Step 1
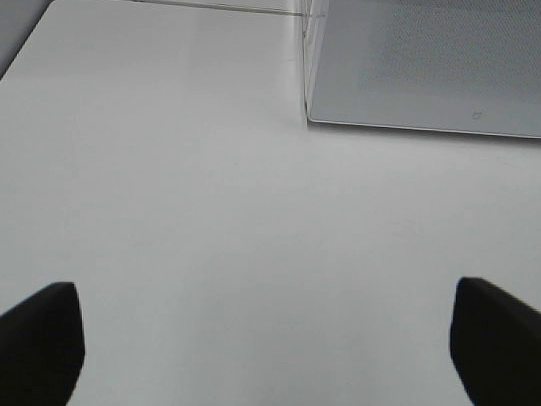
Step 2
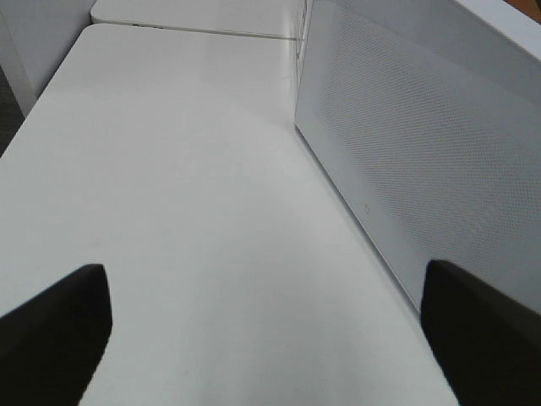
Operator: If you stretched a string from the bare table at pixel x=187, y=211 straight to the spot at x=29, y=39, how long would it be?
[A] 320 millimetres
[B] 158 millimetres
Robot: A
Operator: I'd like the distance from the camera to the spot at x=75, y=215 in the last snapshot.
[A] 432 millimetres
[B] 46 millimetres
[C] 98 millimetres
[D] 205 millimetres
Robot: A
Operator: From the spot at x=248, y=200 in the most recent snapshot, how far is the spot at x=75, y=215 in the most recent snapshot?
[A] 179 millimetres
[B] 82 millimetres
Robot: A
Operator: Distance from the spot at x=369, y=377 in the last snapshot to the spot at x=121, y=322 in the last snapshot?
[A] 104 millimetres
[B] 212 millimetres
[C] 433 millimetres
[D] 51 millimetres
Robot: B
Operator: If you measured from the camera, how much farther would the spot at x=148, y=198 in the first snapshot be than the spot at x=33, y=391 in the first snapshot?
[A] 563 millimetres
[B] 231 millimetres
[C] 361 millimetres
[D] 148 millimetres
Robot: C
